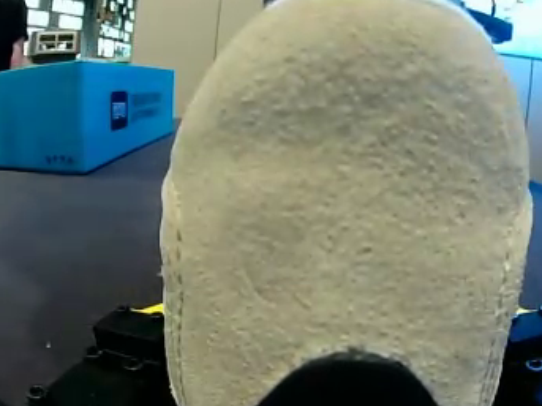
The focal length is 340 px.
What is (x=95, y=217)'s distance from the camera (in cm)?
26.6

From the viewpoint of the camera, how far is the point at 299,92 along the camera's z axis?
4.4cm

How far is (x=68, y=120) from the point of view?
1.174ft

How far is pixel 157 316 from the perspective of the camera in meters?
0.082

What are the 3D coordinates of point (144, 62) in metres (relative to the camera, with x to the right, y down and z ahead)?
(-1.073, -1.086, 2.412)

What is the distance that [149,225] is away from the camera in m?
0.261

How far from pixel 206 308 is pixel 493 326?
46 mm

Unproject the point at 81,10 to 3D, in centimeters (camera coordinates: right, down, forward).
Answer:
(-372.9, -330.4, 470.1)

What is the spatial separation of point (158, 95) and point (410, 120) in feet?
2.132

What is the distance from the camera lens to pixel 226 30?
2242mm

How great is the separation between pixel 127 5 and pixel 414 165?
7.127 m

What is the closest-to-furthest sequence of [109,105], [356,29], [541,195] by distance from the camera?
[356,29] → [541,195] → [109,105]

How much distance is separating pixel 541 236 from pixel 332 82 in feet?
0.975

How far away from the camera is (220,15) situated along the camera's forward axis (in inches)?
86.76

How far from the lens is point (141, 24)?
2.299m

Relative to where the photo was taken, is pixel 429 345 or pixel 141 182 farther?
pixel 141 182

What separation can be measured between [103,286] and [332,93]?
182mm

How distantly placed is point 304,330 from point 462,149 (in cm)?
3.5

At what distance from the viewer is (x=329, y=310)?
0.149ft

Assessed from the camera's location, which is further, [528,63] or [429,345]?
[528,63]

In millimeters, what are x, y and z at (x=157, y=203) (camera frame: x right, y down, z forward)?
(-110, 2, 308)

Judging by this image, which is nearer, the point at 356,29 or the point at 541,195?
the point at 356,29

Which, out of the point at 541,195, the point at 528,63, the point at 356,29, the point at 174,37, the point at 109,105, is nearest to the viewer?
the point at 356,29
